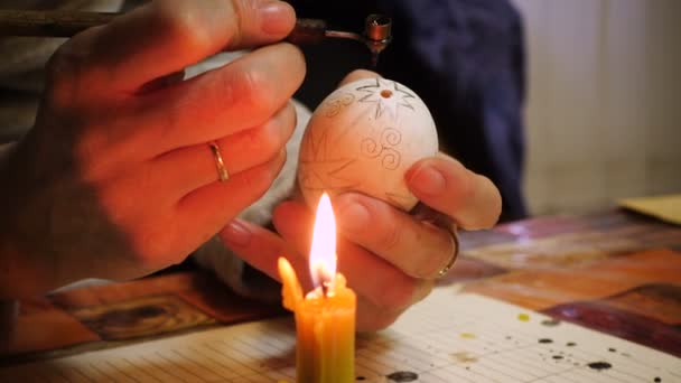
Hey, which is nearer the camera, the gold band ring @ 453,254 or the surface at 63,1? Answer: gold band ring @ 453,254
The candle flame vs the surface at 150,304: is the first one nearer the camera? Answer: yep
I'm wondering how far the candle flame @ 324,243 is from the gold band ring @ 453,254. (in cm) A rough figure will do. Number only. Answer: 8
Depth of the white egg @ 365,142 from the viewer, in cm? A rough figure will do. Number only. Answer: 34
